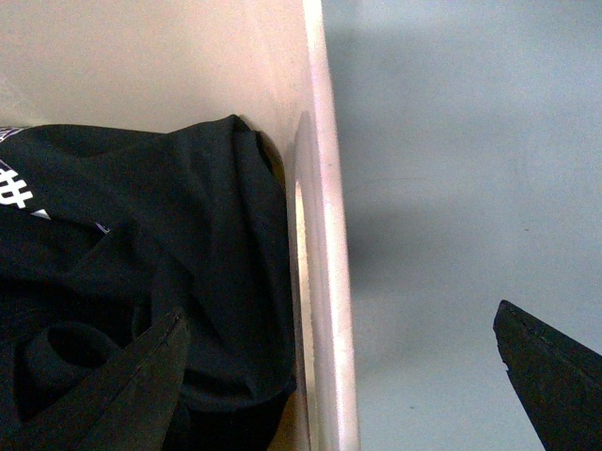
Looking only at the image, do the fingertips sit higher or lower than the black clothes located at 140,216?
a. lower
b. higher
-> a
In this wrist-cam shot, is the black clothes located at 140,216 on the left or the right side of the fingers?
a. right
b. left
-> b
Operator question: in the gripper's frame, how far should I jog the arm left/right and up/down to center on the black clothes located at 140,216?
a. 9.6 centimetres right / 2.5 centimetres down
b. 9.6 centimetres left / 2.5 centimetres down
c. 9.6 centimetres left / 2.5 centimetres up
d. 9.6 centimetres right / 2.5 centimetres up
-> b
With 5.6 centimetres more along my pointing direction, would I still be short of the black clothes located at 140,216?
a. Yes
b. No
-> a
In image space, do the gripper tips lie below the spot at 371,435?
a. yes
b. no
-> b
